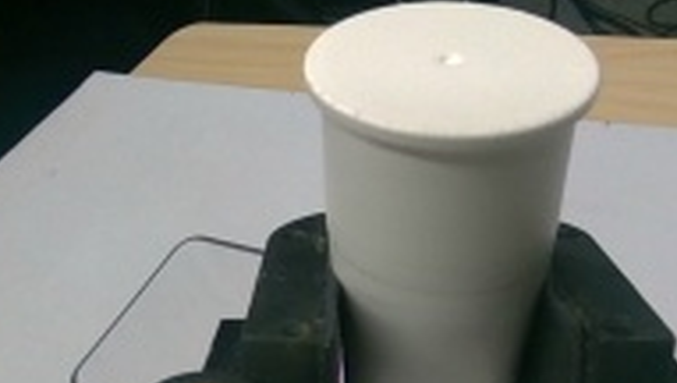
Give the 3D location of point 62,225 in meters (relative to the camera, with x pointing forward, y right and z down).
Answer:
(0.460, -0.164, 0.020)

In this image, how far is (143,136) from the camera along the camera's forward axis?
1.651ft

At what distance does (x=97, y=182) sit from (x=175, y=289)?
0.264 m

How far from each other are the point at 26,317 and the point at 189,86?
0.194 m

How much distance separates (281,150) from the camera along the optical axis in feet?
1.443

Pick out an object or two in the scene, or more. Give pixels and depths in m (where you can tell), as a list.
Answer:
- white tube (441, 289)
- organiser (175, 324): 0.239 m

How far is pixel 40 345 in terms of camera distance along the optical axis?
388 mm

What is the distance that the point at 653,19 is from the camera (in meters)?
1.500

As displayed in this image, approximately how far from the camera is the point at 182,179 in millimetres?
453

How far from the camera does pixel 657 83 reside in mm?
405

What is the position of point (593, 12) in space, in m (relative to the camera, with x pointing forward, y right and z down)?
(1.584, 0.523, -0.365)

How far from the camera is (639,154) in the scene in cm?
34.5

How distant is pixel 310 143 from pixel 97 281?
13.8cm

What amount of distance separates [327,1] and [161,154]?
1142mm

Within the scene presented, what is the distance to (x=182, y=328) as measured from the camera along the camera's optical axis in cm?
24.0
